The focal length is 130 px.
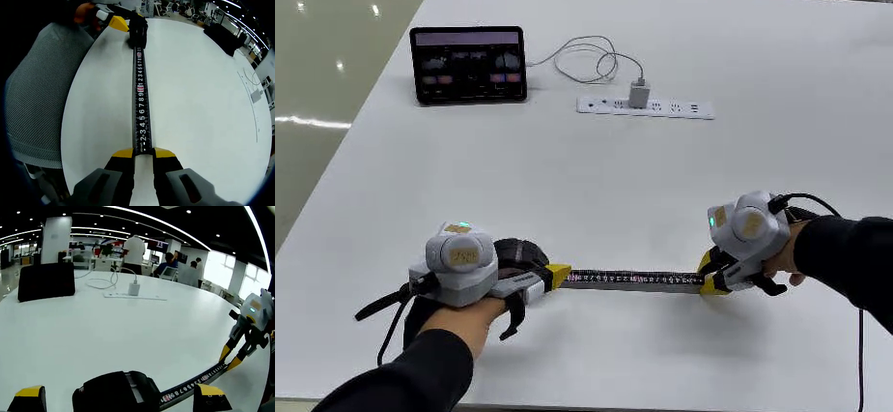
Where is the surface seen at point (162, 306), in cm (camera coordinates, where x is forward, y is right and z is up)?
(50.5, 9.9, 1.1)

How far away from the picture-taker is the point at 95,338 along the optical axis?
0.248 meters

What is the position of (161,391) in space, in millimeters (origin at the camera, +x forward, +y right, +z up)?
(168, 40, -127)

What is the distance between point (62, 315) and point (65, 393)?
222 mm

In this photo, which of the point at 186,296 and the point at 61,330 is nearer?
the point at 61,330

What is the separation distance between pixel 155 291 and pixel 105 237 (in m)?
6.278

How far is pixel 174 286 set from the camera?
1030 mm

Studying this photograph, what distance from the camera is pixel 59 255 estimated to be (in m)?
3.929

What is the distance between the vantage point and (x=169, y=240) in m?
5.692

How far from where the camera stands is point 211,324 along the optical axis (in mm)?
473

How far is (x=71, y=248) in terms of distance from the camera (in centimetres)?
474.4

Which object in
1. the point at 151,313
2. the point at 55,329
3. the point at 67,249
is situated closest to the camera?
the point at 55,329

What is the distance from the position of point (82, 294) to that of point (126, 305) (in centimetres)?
18.0

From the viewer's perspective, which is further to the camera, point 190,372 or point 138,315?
point 138,315

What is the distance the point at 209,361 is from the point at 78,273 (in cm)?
85.6

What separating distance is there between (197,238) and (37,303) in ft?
18.873

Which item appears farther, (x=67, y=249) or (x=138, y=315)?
(x=67, y=249)

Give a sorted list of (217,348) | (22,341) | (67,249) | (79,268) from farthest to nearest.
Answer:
1. (67,249)
2. (79,268)
3. (217,348)
4. (22,341)

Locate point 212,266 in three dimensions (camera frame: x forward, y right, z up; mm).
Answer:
(4880, 3489, 2078)

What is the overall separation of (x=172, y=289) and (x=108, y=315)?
2.050ft

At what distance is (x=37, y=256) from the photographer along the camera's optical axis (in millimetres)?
3798

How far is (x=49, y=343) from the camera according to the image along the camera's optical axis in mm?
198

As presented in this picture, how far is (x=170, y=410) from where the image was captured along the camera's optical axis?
0.137 m
